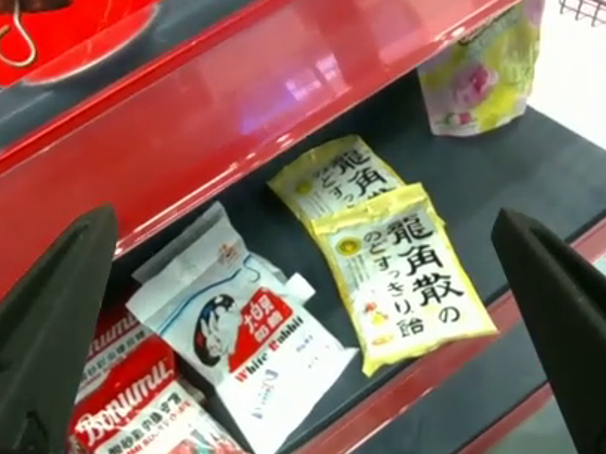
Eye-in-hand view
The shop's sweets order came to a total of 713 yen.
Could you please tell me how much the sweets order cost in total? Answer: The sweets order cost 713 yen in total.
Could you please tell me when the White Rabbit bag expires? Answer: I'm sorry, but I can't tell the expiry date from this photo.
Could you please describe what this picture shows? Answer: The picture shows packaged sweets, including a White Rabbit bag, yellow packets with Japanese writing and red Borumu packs, on a dark shelf with red edges, with two dark gripper fingers at the sides.
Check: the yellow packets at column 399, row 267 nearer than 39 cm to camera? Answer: No.
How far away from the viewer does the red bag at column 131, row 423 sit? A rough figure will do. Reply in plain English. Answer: About 46 cm from the camera.
